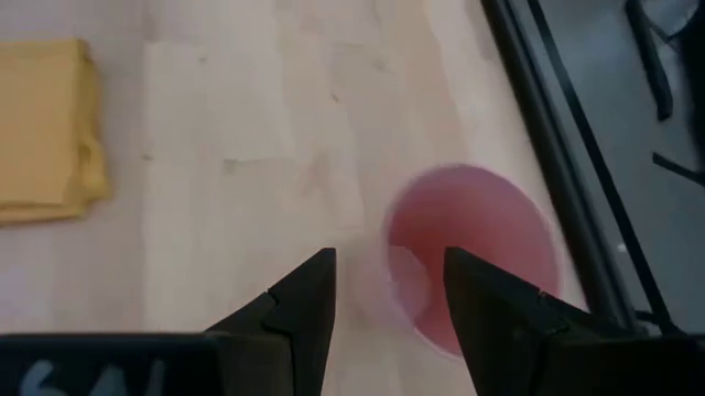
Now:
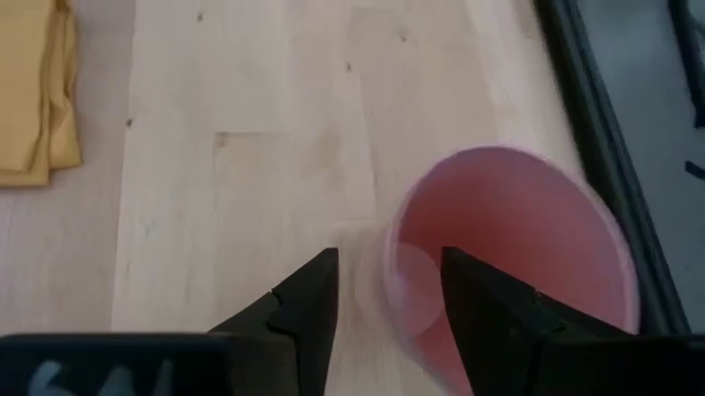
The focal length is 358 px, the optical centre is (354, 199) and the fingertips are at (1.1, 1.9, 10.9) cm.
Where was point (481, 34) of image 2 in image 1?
[448, 59]
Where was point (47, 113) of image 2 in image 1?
[77, 155]
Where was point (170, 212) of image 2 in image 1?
[189, 231]
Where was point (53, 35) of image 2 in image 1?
[80, 86]
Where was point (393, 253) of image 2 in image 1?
[384, 255]
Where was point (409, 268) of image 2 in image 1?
[399, 267]
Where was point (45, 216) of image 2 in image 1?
[83, 240]
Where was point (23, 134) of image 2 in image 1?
[60, 174]
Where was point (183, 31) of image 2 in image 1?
[189, 73]
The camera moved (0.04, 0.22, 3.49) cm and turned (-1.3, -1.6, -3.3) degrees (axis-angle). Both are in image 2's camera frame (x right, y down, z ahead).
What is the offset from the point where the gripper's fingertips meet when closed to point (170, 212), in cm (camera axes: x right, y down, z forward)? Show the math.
In image 1: (189, 231)
Lens distortion: small
Without the rotation = (189, 231) rotated by (1.3, 1.6, 3.3) degrees = (200, 213)
Disparity in x = 200 - 170 = 30 px
Pixels from centre = 200 - 354 = -154 px
Depth = (focal length * move right - pixels from centre * move ahead) / disparity = (358 * 0.04 - (-154) * 3.49) / 30 = (14.32 - (-537.46)) / 30 = 551.78 / 30 = 18.4 cm
Right of the camera = (x - centre x) * depth / focal length = (170 - 354) * 18.4 / 358 = -9.5 cm
Down from the camera = (y - centre y) * depth / focal length = (212 - 199) * 18.4 / 358 = 0.7 cm
From the fingertips = (right, down, depth) - fingertips = (-9.5, 0.7, 18.4) - (1.1, 1.9, 10.9) = (-10.6, -1.2, 7.5) cm
Between the fingers? no
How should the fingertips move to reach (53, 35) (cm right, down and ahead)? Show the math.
In image 1: (80, 86)
Lens distortion: small
Without the rotation = (80, 86) rotated by (1.3, 1.6, 3.3) degrees = (100, 64)
Disparity in x = 100 - 53 = 47 px
Pixels from centre = 100 - 354 = -254 px
Depth = (focal length * move right - pixels from centre * move ahead) / disparity = (358 * 0.04 - (-254) * 3.49) / 47 = (14.32 - (-886.46)) / 47 = 900.78 / 47 = 19.2 cm
Right of the camera ≈ -16.4 cm
Down from the camera ≈ -8.8 cm
From the fingertips = (right, down, depth) - fingertips = (-16.4, -8.8, 19.2) - (1.1, 1.9, 10.9) = (-17.5, -10.7, 8.3) cm
Between the fingers? no
